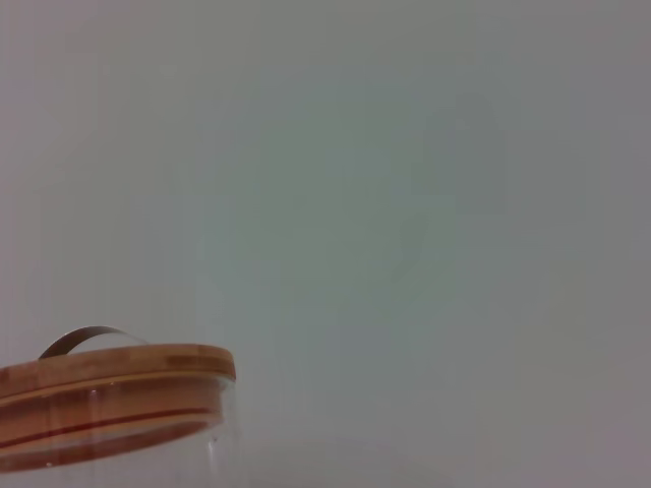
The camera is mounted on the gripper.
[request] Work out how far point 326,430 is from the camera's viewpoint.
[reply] Point 326,430 sits about 16.4 inches away.
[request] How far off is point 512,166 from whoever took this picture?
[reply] 16.8 inches from the camera.
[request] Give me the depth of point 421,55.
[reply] It's roughly 17.6 inches from the lens.
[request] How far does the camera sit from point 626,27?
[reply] Depth: 17.0 inches.
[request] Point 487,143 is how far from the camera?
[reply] I'd estimate 17.0 inches.
